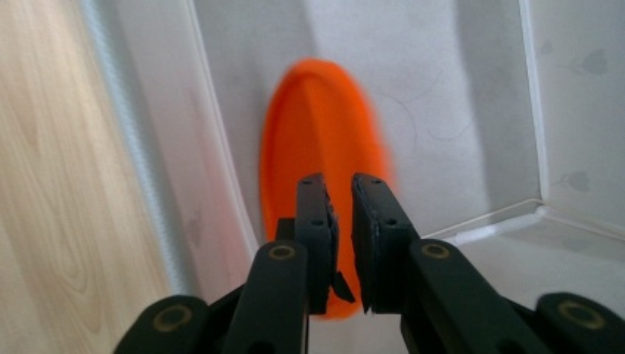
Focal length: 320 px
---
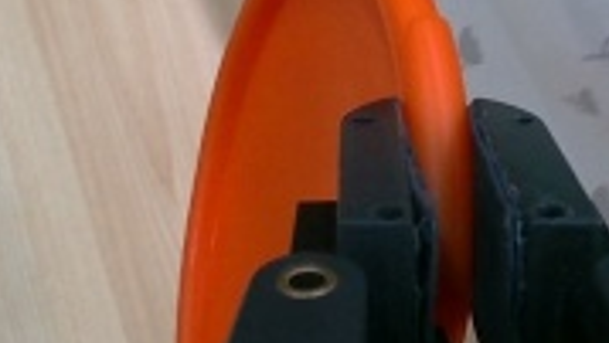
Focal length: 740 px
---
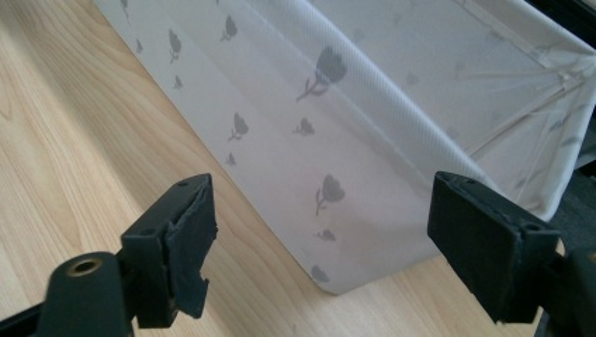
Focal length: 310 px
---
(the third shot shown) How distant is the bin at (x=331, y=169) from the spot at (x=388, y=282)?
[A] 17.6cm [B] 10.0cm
[A] 17.6cm
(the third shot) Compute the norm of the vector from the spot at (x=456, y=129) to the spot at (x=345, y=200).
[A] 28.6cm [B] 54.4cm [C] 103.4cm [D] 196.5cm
[A] 28.6cm
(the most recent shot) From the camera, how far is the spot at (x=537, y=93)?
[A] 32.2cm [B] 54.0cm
[A] 32.2cm
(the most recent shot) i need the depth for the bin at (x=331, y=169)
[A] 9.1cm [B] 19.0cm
[B] 19.0cm
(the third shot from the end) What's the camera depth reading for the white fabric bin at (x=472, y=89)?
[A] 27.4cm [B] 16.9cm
[A] 27.4cm
